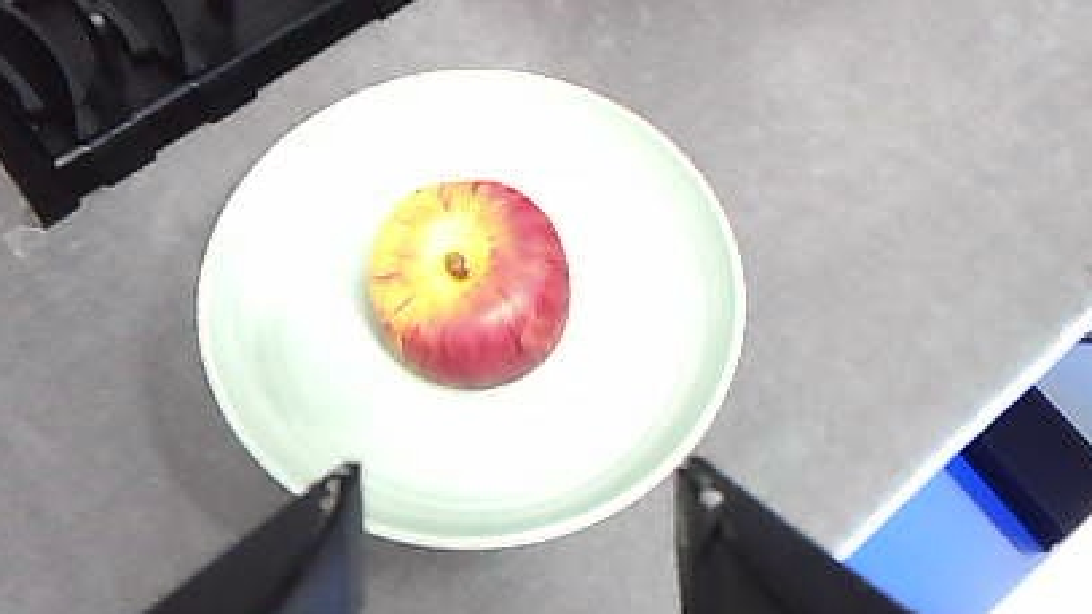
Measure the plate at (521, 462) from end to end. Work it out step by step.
Real size ≈ 20.0 cm
Opposite edges: (197, 309), (744, 309)
Size in pixels = 744 − 197 = 547 px
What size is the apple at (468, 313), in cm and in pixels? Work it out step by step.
Real size ≈ 7.3 cm
Opposite edges: (468, 180), (468, 387)
Size in pixels = 387 − 180 = 207 px
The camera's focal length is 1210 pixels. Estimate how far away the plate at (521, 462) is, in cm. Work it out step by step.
Depth = focal length × real size / size in pixels = 1210 × 20.0 / 547 = 44.2 cm
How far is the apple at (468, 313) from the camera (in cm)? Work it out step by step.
Depth = focal length × real size / size in pixels = 1210 × 7.3 / 207 = 42.7 cm
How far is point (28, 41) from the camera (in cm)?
50.9
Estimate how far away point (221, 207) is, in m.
0.497
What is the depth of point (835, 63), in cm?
53.5
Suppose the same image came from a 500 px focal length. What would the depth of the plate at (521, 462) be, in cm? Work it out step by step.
Depth = focal length × real size / size in pixels = 500 × 20.0 / 547 = 18.3 cm
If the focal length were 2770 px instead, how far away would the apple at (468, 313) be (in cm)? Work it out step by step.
Depth = focal length × real size / size in pixels = 2770 × 7.3 / 207 = 97.7 cm
